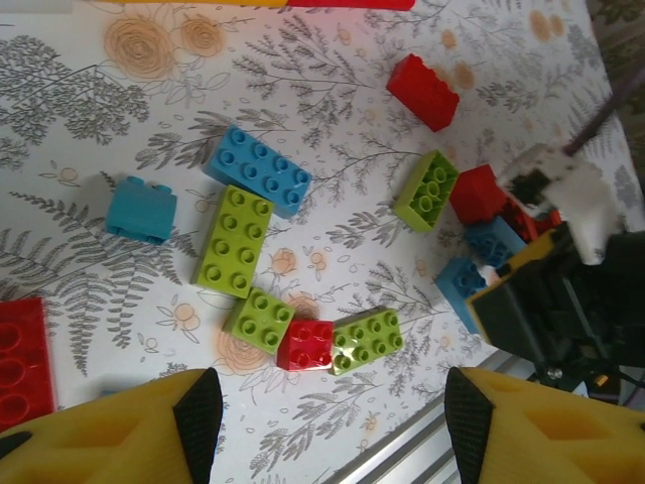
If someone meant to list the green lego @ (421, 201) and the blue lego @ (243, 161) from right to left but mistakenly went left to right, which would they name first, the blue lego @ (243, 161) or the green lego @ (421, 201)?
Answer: the blue lego
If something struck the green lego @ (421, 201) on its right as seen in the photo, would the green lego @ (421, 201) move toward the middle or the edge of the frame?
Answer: the middle
